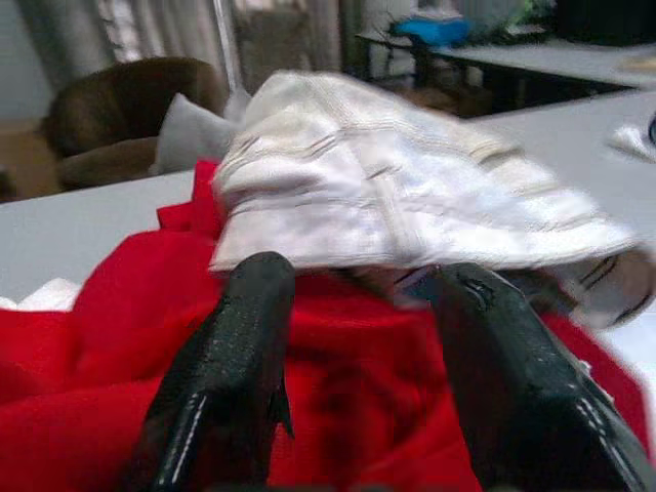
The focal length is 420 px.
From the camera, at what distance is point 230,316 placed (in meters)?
0.070

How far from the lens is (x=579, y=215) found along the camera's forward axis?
22.3cm

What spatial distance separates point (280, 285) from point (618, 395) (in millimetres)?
195

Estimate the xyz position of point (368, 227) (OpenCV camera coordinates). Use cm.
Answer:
(1.5, -0.9, 16.2)

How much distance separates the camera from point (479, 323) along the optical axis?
71 mm

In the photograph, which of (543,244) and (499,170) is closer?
(543,244)

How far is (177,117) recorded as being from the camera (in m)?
1.087

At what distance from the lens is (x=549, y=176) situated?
0.263 meters

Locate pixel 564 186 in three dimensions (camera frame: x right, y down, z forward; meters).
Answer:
(0.144, -0.039, 0.254)

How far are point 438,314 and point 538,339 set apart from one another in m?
0.031

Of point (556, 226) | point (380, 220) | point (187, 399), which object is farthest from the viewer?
point (556, 226)

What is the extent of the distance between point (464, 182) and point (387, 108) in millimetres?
68

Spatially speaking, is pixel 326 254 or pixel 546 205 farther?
pixel 546 205

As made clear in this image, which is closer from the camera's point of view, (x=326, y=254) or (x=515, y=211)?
(x=326, y=254)

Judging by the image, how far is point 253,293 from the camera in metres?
0.076

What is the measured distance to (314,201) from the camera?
0.168 meters

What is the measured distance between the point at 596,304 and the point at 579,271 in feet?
0.081

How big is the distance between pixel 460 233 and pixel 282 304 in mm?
116

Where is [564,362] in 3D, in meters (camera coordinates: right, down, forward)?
(0.035, 0.017, 0.062)

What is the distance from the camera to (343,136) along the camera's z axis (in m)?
0.203

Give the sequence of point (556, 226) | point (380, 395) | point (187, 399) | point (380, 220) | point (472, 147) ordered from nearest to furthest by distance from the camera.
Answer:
point (187, 399) → point (380, 395) → point (380, 220) → point (556, 226) → point (472, 147)

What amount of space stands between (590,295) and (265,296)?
213 mm

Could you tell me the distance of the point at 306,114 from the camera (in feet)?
0.737
